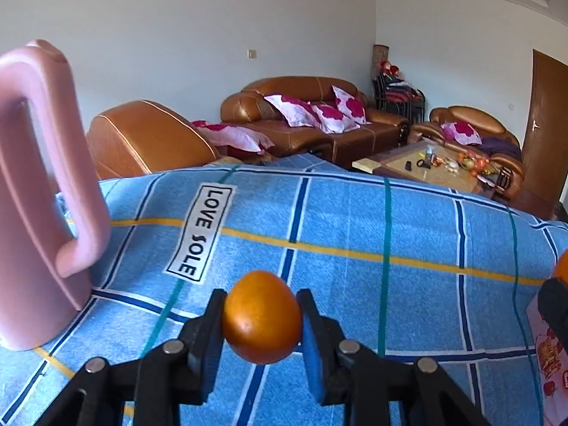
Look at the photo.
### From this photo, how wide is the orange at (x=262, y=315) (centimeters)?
Around 3.2 cm across.

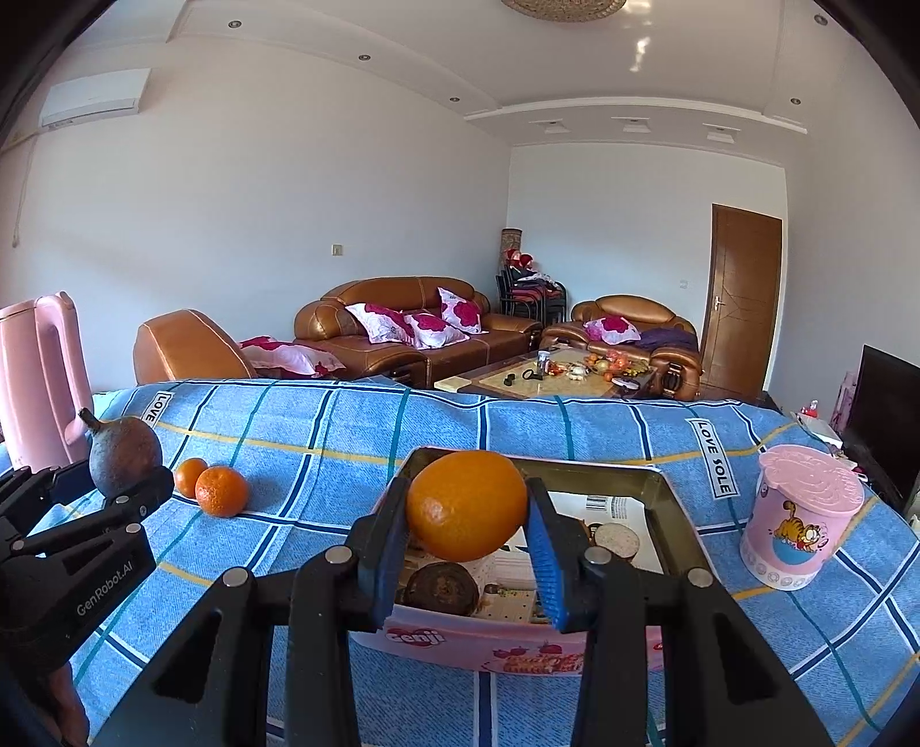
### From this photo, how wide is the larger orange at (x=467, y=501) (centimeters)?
Around 3.7 cm across.

